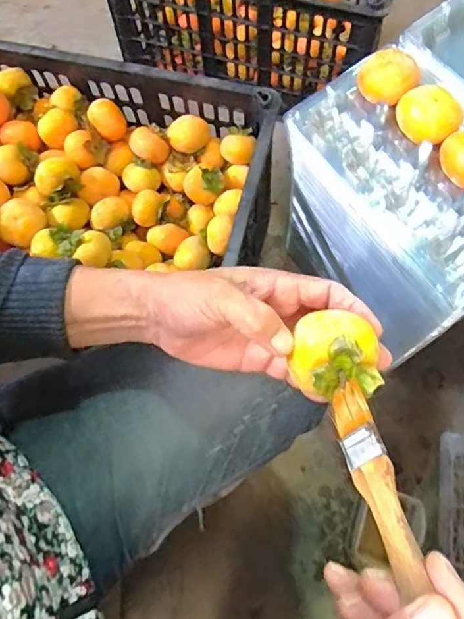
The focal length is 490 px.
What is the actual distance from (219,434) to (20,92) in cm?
57.0

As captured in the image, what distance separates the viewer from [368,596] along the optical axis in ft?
0.799

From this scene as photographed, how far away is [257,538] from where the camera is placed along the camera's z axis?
2.345ft

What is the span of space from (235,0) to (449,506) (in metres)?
0.799

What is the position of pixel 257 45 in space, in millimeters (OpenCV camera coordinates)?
(43, -461, 788)

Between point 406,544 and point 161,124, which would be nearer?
point 406,544

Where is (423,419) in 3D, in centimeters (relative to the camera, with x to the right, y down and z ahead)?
(29.2, 16.2, 76.3)

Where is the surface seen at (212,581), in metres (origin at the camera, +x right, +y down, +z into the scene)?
(-0.023, 0.346, 0.708)

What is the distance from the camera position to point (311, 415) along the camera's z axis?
413mm

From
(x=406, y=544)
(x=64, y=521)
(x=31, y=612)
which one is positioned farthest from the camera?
(x=64, y=521)

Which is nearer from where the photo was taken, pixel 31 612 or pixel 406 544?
pixel 406 544

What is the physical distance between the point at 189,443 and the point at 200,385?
0.045 metres

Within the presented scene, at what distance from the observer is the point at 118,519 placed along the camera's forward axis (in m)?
0.419

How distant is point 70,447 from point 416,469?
1.710 feet

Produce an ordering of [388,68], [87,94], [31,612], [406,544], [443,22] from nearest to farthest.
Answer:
[406,544]
[31,612]
[388,68]
[443,22]
[87,94]

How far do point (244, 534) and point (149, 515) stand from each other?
1.108 ft

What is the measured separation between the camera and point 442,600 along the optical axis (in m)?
0.218

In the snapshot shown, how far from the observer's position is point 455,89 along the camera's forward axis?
1.516 feet

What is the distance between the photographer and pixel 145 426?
39.7 cm

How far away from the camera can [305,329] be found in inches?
11.76

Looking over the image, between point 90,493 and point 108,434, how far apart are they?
0.046 metres

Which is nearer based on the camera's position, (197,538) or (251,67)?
(197,538)

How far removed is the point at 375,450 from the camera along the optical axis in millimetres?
273
